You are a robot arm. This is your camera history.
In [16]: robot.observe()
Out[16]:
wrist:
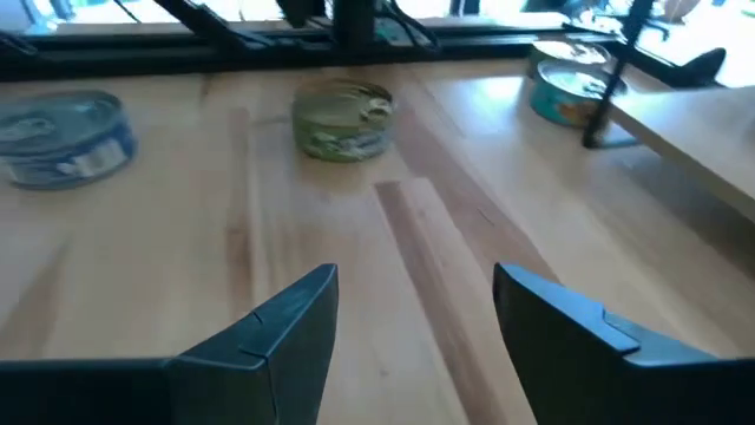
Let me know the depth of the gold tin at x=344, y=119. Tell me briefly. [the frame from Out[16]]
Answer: 11.7 inches from the camera.
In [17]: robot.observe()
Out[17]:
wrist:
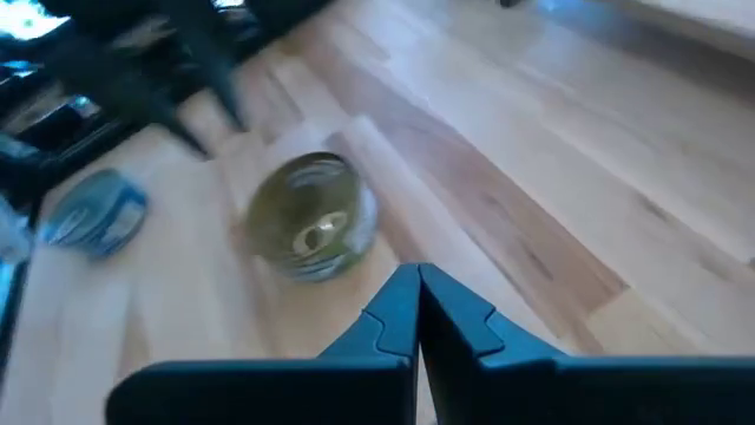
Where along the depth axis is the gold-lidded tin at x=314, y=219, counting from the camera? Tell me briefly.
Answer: 10.7 inches from the camera.
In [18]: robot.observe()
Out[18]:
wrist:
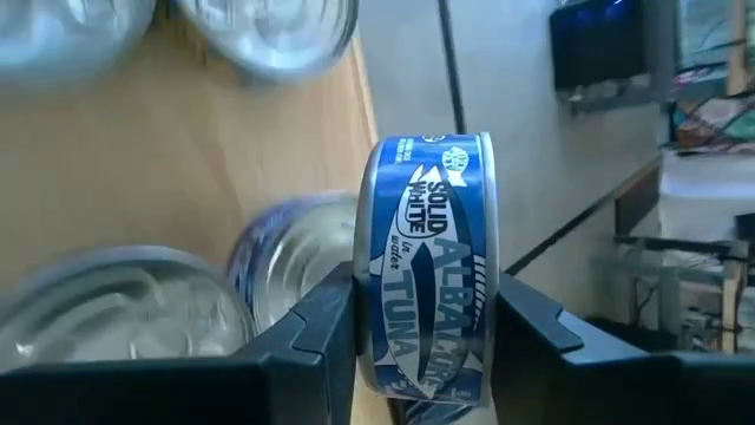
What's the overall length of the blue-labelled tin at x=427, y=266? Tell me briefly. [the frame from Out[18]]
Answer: 2.6 inches, roughly.
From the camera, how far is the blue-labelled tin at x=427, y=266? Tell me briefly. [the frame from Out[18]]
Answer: Close to 3.3 inches.
